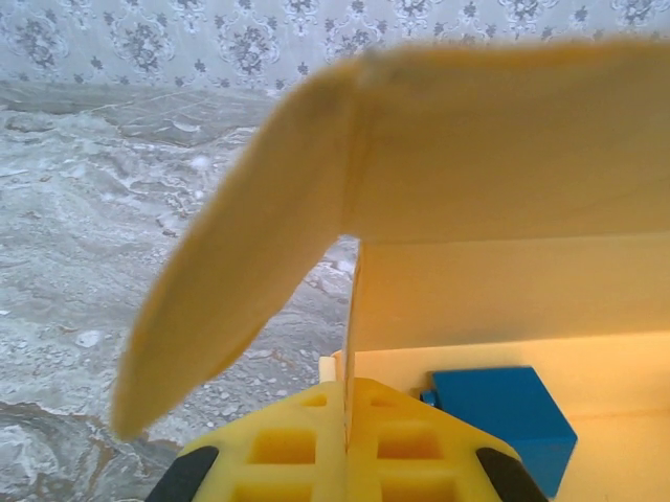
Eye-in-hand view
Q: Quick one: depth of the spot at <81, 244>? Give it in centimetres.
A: 24.9
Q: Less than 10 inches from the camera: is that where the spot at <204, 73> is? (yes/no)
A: No
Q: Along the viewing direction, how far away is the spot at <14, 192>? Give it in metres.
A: 0.288
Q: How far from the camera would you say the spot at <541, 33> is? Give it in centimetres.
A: 43.4
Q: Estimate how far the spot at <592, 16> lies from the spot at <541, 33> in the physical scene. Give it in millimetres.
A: 50
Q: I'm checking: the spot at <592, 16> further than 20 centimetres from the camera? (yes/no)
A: Yes
